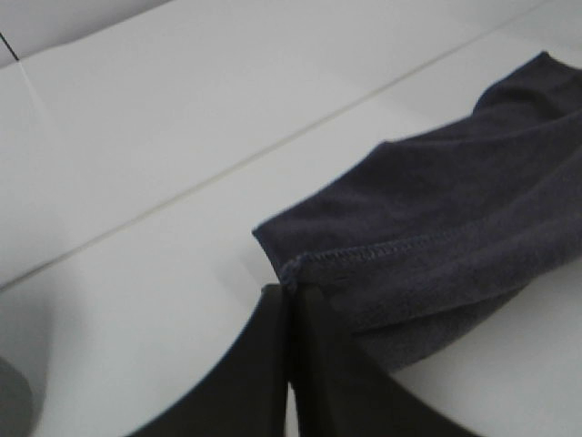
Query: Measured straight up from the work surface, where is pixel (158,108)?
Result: Its height is 0.0 cm.
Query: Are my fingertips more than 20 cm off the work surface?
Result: nope
